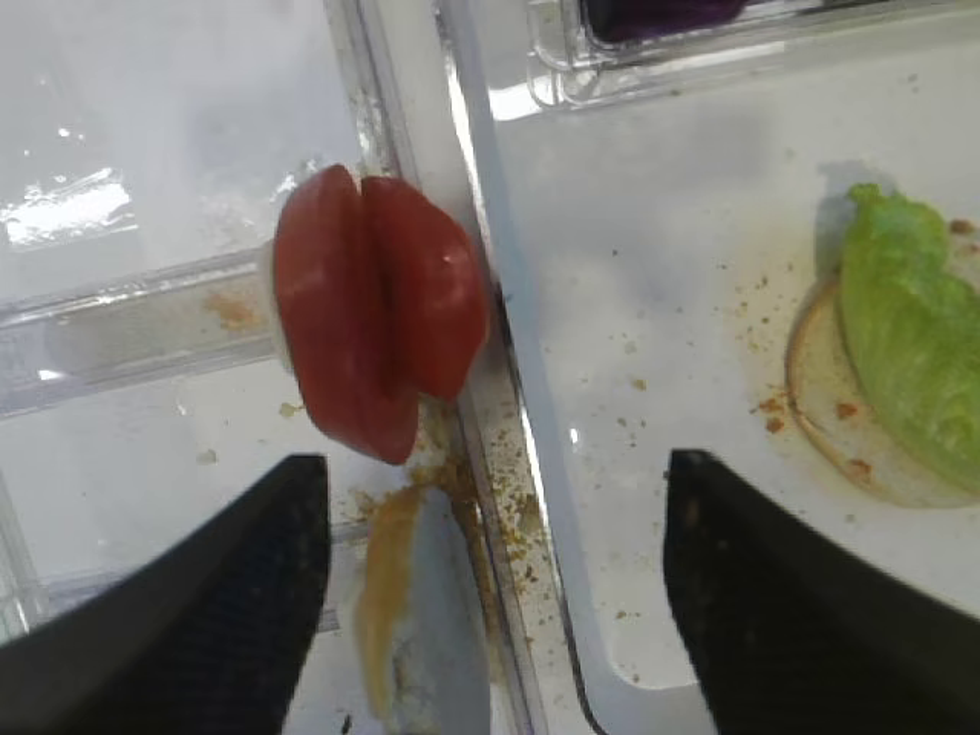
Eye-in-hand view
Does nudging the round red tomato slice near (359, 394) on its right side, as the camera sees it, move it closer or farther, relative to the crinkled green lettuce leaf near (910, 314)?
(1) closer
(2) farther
2
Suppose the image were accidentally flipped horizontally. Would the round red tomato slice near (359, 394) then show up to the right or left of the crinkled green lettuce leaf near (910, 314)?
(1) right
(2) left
1
